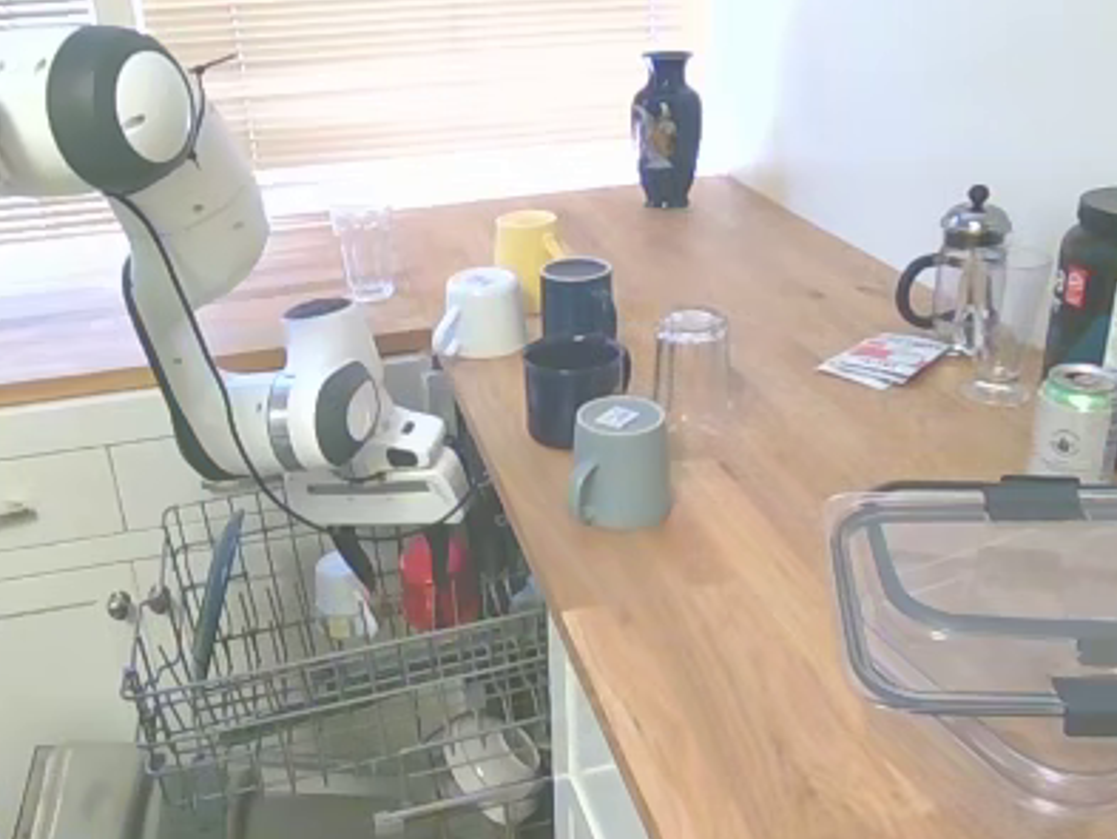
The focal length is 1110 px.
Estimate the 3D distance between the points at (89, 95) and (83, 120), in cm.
1.5
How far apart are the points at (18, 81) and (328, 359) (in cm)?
41.0
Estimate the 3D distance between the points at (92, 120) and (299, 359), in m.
0.394
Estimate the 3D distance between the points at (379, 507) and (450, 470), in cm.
9.2
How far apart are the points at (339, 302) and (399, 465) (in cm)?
17.3
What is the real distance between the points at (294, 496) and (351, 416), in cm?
22.2
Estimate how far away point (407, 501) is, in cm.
115.1
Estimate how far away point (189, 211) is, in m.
0.821
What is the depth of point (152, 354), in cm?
96.0
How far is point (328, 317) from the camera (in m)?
1.051
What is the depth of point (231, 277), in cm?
87.5
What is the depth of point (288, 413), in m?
0.994
